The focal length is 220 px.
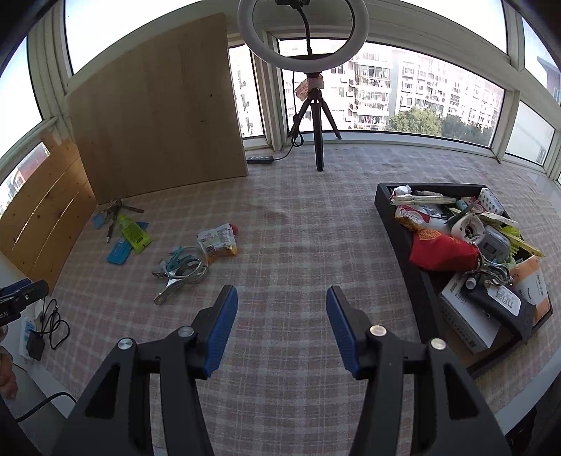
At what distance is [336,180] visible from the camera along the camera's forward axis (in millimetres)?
447

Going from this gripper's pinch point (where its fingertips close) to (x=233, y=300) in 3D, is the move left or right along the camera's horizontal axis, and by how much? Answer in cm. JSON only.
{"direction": "left", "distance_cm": 2.6}

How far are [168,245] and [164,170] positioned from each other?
0.742ft

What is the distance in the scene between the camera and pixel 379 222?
356mm

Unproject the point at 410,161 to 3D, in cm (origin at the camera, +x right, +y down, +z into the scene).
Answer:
(34.9, -19.6, 48.3)

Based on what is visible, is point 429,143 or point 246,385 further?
point 429,143

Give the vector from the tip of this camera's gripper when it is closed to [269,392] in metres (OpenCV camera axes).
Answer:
(-0.015, 0.151, 0.075)

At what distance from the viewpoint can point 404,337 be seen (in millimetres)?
225

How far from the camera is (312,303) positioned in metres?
0.277

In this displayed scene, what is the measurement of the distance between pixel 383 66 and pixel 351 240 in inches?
19.40

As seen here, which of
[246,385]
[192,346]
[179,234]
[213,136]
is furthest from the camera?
[213,136]

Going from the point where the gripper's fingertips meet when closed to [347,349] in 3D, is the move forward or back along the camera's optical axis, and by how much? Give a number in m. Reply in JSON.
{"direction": "back", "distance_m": 0.056}

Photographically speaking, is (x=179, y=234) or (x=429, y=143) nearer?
(x=179, y=234)

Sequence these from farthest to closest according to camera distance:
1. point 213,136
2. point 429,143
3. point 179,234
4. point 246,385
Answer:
point 429,143
point 213,136
point 179,234
point 246,385

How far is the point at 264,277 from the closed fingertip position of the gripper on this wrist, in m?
0.187

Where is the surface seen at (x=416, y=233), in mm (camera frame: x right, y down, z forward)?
(195, -1, 269)

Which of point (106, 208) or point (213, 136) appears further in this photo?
point (106, 208)

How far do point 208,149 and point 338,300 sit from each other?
460mm

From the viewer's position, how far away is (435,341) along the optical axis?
63mm

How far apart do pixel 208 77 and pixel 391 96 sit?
0.489 m

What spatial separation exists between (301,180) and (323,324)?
0.308 m

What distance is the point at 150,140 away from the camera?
425mm

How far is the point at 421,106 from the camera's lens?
47.1cm

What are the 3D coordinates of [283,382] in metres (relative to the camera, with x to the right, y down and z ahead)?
(0.003, 0.175, 0.212)

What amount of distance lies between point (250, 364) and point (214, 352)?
0.196m

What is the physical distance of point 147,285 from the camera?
1.051 ft

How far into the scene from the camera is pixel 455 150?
518 mm
